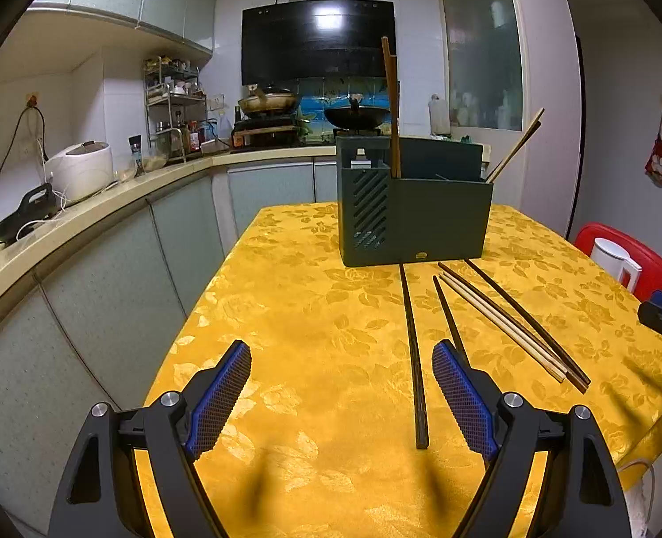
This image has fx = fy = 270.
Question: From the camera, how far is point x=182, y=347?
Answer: Estimated at 9.0 in.

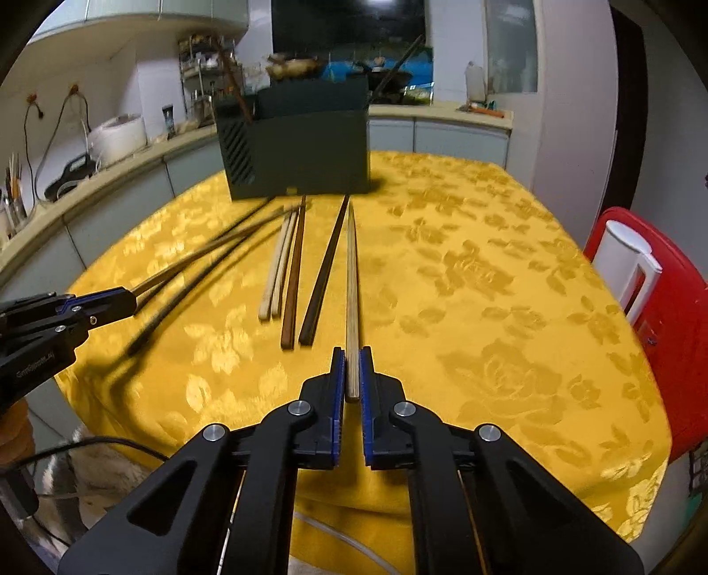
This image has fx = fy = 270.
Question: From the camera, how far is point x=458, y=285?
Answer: Estimated at 7.9 in.

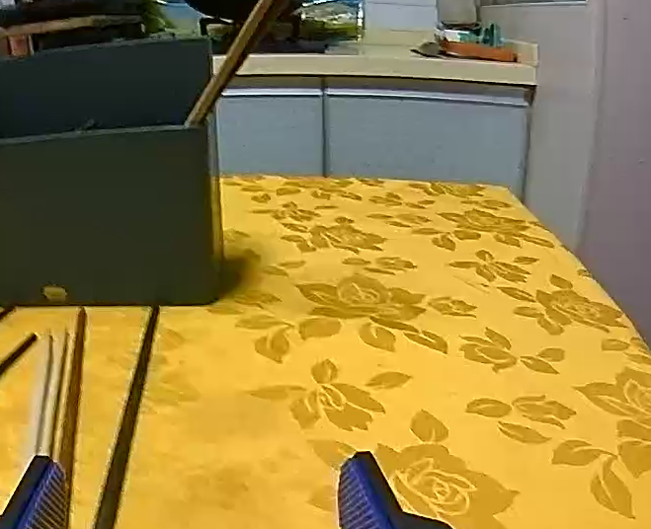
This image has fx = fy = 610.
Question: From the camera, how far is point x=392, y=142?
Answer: Estimated at 43.5 in.

